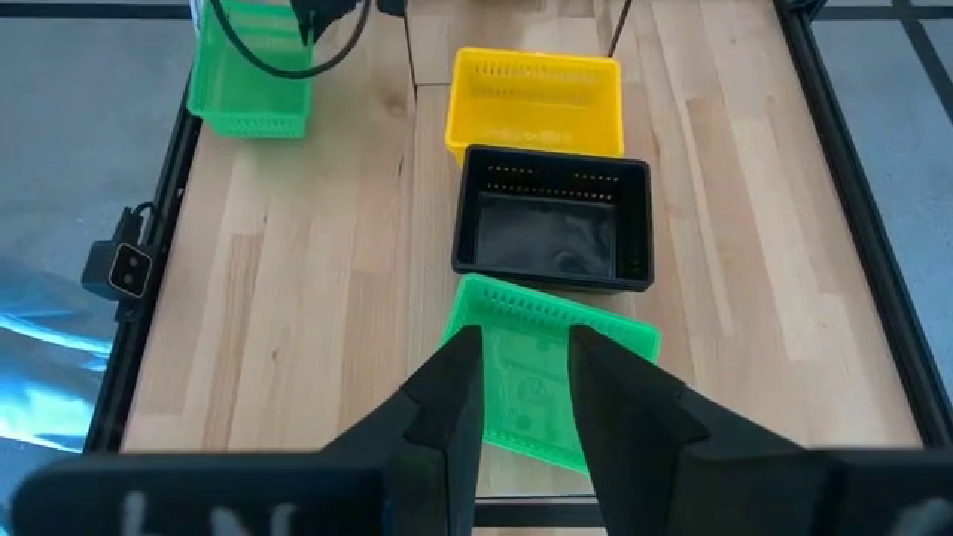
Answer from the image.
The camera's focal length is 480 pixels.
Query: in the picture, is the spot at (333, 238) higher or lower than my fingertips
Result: higher
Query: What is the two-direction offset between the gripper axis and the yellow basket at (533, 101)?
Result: 0.047 meters right, then 0.037 meters up
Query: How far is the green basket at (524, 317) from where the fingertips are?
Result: ~0.299 meters
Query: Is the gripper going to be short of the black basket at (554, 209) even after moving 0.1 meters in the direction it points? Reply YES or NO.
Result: YES
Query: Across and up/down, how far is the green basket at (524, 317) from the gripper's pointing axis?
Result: 0.030 meters right, then 0.130 meters down
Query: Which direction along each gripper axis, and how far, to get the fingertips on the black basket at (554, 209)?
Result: 0.062 meters right, then 0.056 meters down, then 0.344 meters forward
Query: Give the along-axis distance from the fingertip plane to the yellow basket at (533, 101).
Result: ~0.420 meters
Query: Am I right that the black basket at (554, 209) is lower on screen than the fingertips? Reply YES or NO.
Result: NO
